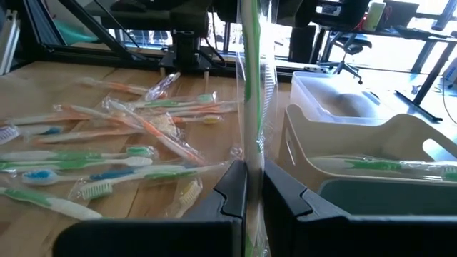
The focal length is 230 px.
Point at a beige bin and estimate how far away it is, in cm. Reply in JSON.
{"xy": [393, 140], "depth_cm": 34.2}
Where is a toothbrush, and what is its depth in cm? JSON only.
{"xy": [62, 206], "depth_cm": 23.0}
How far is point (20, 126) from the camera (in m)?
0.337
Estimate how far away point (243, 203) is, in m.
0.066
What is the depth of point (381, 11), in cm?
186.9
